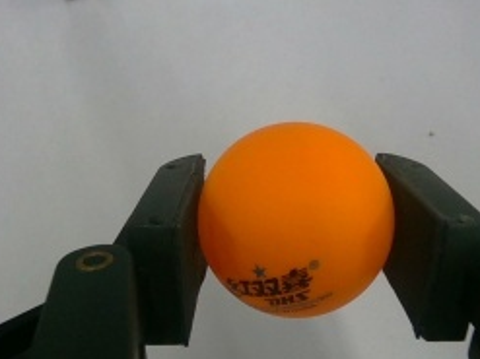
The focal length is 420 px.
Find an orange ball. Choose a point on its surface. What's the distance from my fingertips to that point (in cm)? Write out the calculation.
Where the fingertips would meet: pixel (292, 230), depth ~ 11.2 cm
Orange ball: pixel (296, 212), depth ~ 8.2 cm
Forward = object depth - fingertip depth = 8.2 - 11.2 = -3.0 cm
Right of the fingertips ~ -0.2 cm
Down from the fingertips ~ -0.6 cm
Total distance = sqrt(forward**2 + right**2 + down**2) = sqrt((-3.0)**2 + (-0.2)**2 + (-0.6)**2) = 3.1 cm
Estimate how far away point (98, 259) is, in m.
0.075
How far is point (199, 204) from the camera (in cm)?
9.4
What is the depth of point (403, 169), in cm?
9.7
